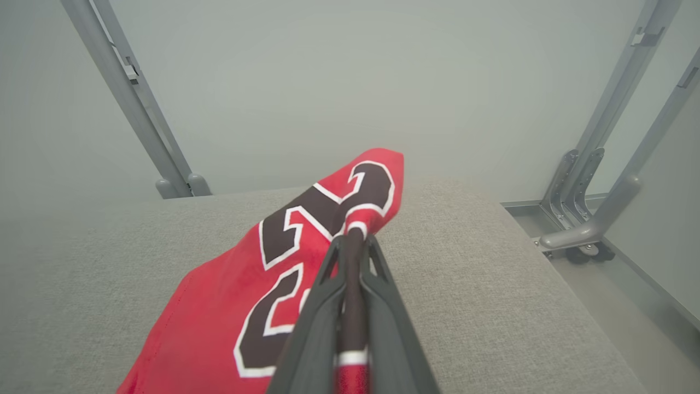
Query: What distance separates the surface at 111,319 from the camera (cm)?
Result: 22.7 centimetres
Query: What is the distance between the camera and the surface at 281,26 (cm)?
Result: 37.7 centimetres
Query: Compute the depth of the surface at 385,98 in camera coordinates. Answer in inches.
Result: 17.8 inches
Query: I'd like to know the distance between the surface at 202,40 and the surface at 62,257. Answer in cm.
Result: 33.8 centimetres
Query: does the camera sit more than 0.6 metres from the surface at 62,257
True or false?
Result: false
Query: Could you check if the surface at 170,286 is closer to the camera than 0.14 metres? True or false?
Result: false
